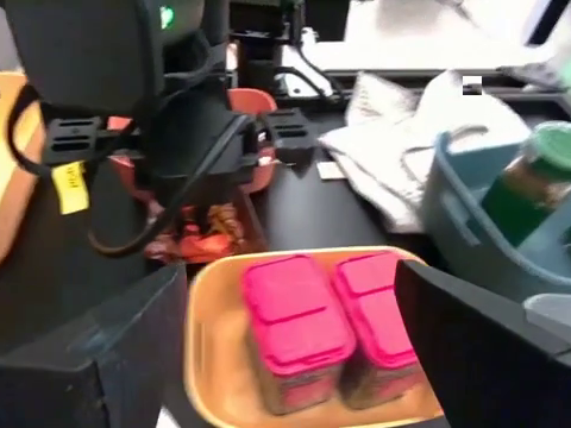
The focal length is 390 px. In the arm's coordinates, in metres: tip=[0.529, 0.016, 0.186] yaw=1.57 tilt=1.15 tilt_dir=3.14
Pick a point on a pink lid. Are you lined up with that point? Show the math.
Pink lid: pixel (299, 322)
Spot straight below the gripper: below the picture
Offset right in the picture ≈ 0.013 m
Offset up in the picture ≈ 0.040 m
Picture right, in the arm's axes = (cos(yaw), sin(yaw)) = (cos(1.57), sin(1.57)) = (0.001, 1.000)
Picture up, in the arm's axes = (-sin(yaw), cos(yaw)) = (-1.000, 0.001)
Move = offset right * picture right + offset up * picture up = 0.013 * (0.001, 1.000) + 0.040 * (-1.000, 0.001) = (-0.040, 0.013) m
New position = tip + move = (0.529, 0.016) + (-0.040, 0.013) = (0.489, 0.029) m
Length of the move = sqrt((-0.040)^2 + 0.013^2) = 0.042 m
Lined up (within 0.02 m)? 0.042 >= 0.02, so no
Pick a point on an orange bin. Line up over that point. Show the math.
Orange bin: pixel (220, 379)
Spot straight below the gripper: below the picture
Offset right in the picture ≈ -0.033 m
Offset up in the picture ≈ 0.042 m
Picture right, in the arm's axes = (cos(yaw), sin(yaw)) = (cos(1.57), sin(1.57)) = (0.001, 1.000)
Picture up, in the arm's axes = (-sin(yaw), cos(yaw)) = (-1.000, 0.001)
Move = offset right * picture right + offset up * picture up = -0.033 * (0.001, 1.000) + 0.042 * (-1.000, 0.001) = (-0.042, -0.033) m
New position = tip + move = (0.529, 0.016) + (-0.042, -0.033) = (0.487, -0.017) m
Length of the move = sqrt((-0.042)^2 + (-0.033)^2) = 0.053 m
Lined up to begin with (within 0.02 m)? 0.053 >= 0.02, so no
